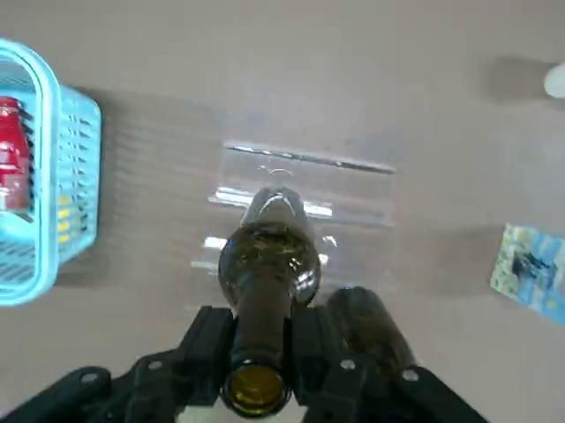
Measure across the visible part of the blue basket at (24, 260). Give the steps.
Actual size: about 27.1 cm
Edge pixels: (50, 69), (50, 287)
Size in the image = 287 - 69 = 218 px
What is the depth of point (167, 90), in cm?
56.2
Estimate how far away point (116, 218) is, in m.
0.597
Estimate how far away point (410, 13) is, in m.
0.544
